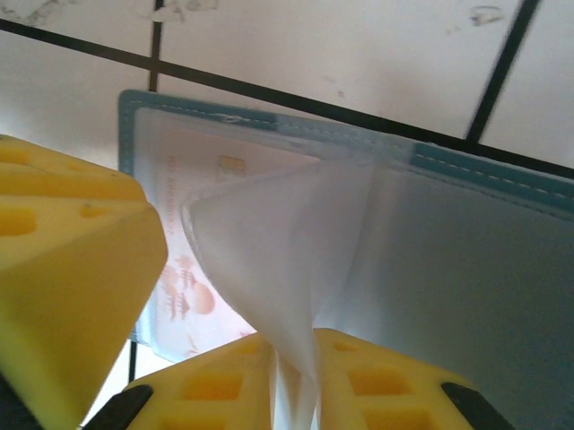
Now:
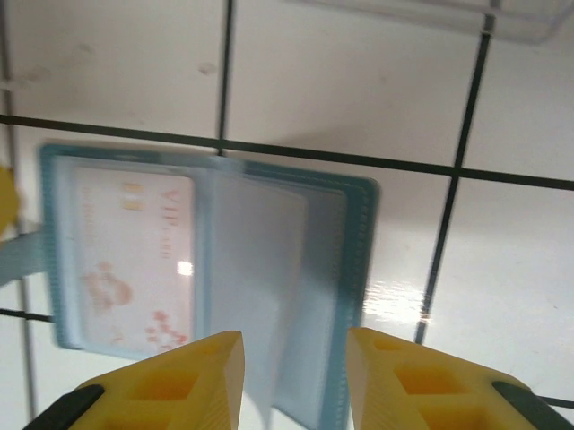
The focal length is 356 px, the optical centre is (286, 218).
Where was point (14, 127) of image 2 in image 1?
[158, 76]
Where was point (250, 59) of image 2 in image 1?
out of view
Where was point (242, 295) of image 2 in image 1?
hidden
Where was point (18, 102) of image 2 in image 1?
[165, 40]
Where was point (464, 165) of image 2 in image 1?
out of view
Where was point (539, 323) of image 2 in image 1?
out of view
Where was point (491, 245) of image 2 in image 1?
out of view
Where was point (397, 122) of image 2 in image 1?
out of view
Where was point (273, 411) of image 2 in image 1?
out of view
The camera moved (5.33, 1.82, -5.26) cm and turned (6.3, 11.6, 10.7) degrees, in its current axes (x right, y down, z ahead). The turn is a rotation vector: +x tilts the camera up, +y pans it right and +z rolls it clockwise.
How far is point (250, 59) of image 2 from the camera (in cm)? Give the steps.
In image 1: out of view, so can't triangulate
Estimated depth ~ 14.4 cm
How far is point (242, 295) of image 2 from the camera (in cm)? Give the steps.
In image 1: hidden, so can't triangulate
Estimated depth ~ 15.8 cm
